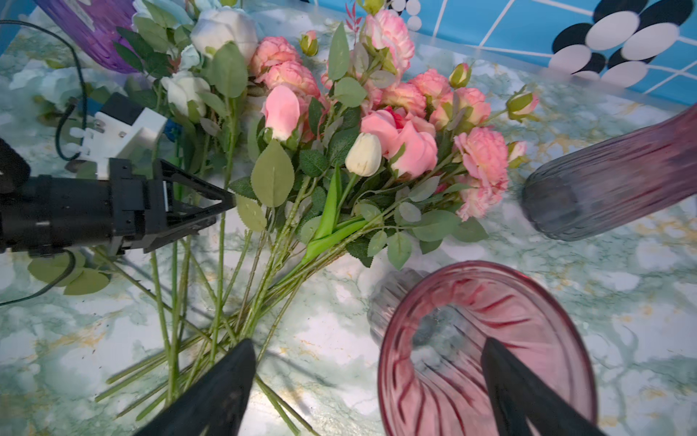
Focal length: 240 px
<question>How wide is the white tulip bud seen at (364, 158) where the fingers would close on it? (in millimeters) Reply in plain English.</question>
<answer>It measures about 35 millimetres.</answer>
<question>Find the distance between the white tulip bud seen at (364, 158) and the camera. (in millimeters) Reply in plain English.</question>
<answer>262 millimetres from the camera.</answer>
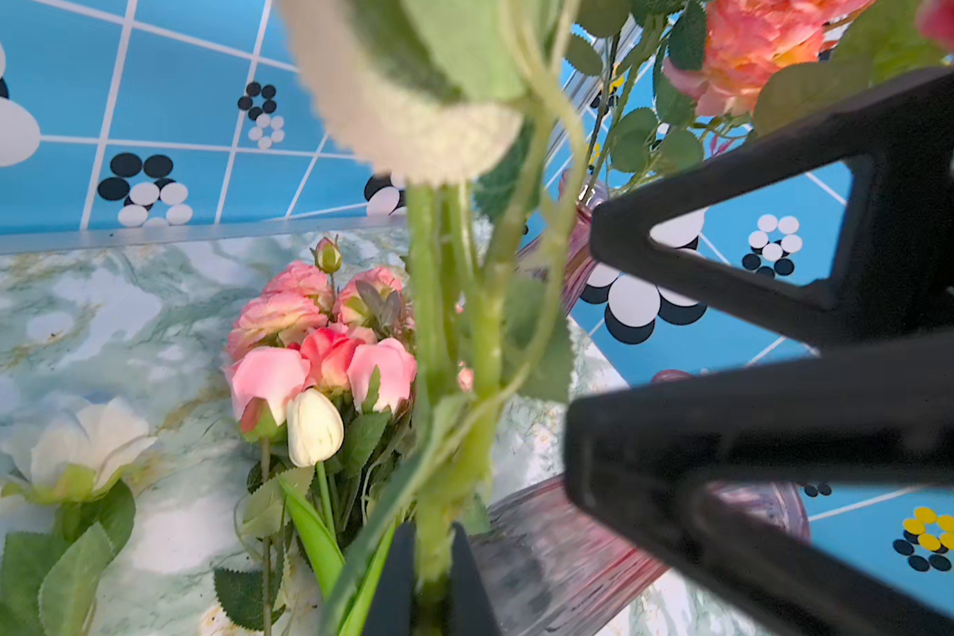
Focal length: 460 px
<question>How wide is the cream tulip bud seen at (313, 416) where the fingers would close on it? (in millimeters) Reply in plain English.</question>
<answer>It measures about 36 millimetres.</answer>
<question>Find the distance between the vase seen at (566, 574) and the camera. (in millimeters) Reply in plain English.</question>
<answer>305 millimetres from the camera.</answer>
